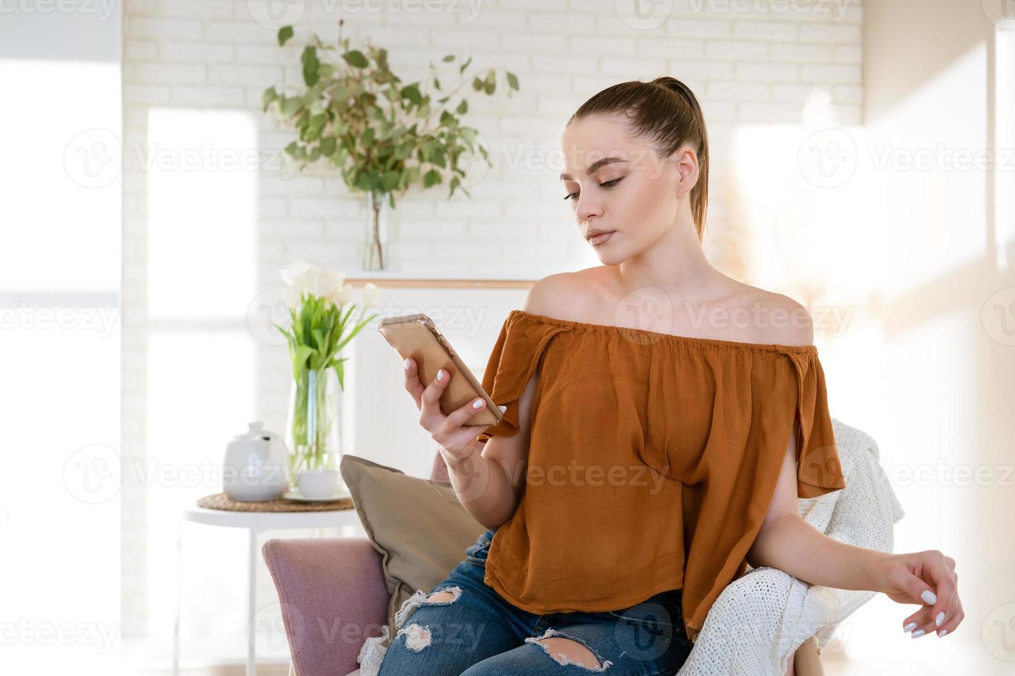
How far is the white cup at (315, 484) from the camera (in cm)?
243.9
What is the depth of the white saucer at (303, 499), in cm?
247.3
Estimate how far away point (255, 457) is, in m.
2.439
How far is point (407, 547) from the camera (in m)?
1.795
